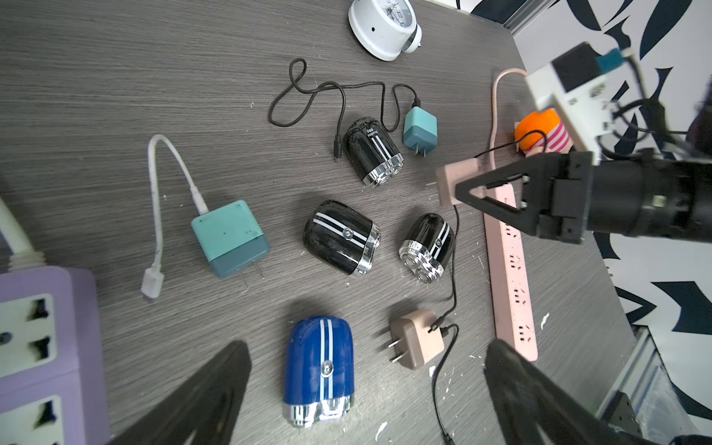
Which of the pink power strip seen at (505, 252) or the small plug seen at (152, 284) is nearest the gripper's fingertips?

the small plug

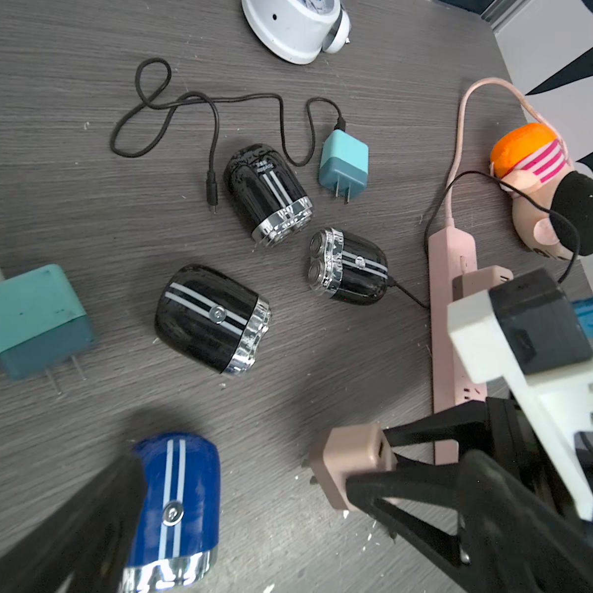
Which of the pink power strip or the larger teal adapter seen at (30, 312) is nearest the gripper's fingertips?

the larger teal adapter

